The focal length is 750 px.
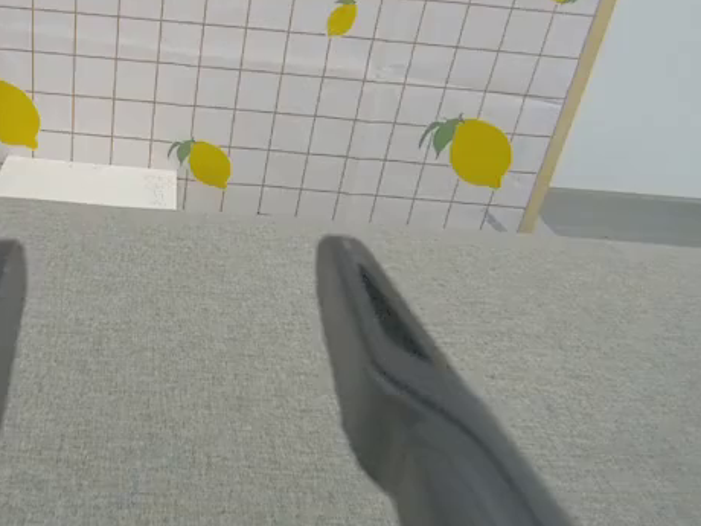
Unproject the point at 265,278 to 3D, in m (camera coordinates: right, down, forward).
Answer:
(-0.040, 0.007, 0.357)

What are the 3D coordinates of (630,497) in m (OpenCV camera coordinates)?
(0.091, 0.079, 0.292)

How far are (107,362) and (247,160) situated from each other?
1.996 feet

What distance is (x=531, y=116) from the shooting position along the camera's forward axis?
0.906 metres

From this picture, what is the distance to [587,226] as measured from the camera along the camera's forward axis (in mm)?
1206

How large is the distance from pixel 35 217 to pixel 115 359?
12.2 cm

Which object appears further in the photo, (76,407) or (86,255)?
(86,255)

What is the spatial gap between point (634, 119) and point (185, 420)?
100.2 centimetres

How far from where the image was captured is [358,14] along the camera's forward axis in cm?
80.2

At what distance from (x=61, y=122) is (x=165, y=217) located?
1.592 ft

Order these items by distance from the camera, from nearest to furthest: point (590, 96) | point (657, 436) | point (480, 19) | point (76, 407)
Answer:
1. point (76, 407)
2. point (657, 436)
3. point (480, 19)
4. point (590, 96)

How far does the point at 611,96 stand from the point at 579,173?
4.48 inches

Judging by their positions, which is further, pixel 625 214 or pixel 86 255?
pixel 625 214

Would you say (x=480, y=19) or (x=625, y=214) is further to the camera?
(x=625, y=214)

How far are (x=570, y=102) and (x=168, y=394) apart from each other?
0.734m

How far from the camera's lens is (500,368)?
33.9 cm

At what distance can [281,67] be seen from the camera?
2.677 ft

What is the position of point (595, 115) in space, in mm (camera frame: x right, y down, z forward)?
(316, -202, 1119)

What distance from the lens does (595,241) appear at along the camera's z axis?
0.462 m

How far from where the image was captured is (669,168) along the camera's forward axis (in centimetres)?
119.2

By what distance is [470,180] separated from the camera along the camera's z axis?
3.076 feet

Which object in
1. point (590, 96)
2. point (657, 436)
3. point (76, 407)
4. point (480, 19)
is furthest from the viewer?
point (590, 96)

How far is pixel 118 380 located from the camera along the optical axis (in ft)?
0.902
